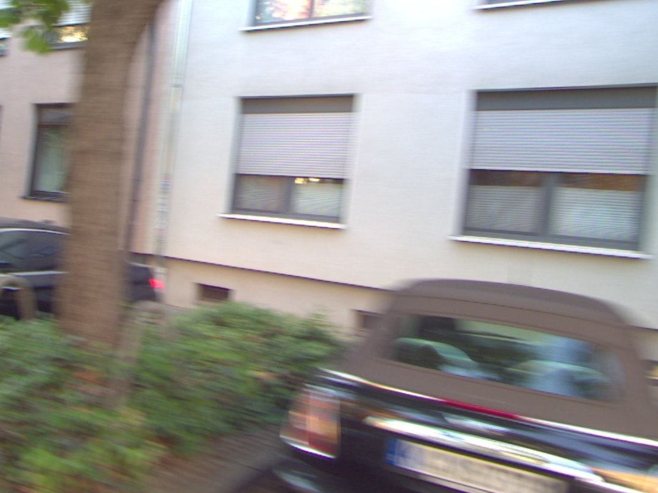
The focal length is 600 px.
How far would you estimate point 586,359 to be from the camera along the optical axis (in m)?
3.08

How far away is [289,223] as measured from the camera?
9.28 m

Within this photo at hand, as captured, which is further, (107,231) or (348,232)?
(348,232)

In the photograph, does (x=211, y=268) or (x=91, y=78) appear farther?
(x=211, y=268)

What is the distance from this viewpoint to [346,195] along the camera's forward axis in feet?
30.1

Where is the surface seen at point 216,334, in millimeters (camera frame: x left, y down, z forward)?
(1101, 826, 5768)

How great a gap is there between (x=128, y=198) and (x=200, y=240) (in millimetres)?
6609

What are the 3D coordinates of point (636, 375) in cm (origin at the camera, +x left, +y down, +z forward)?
(-114, 47, 247)

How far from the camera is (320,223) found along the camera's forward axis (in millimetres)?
9279

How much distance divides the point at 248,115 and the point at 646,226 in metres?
5.76

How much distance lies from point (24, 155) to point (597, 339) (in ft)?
39.8

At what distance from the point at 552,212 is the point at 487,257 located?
0.93 metres

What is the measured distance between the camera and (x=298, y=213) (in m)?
9.43

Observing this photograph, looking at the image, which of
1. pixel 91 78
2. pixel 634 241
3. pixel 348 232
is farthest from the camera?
pixel 348 232

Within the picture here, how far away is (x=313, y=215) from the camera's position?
934 centimetres

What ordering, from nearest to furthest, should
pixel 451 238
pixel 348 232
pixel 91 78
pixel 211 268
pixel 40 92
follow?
pixel 91 78 → pixel 451 238 → pixel 348 232 → pixel 211 268 → pixel 40 92

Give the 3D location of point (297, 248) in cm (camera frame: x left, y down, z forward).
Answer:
(50, 2, 926)

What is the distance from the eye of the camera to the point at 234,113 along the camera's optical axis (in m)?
9.83

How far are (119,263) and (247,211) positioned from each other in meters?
6.49

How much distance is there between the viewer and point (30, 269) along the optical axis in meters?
5.26

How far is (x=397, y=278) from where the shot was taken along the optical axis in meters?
8.66

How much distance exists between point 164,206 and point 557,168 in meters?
6.05

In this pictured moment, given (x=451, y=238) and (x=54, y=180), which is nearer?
(x=451, y=238)
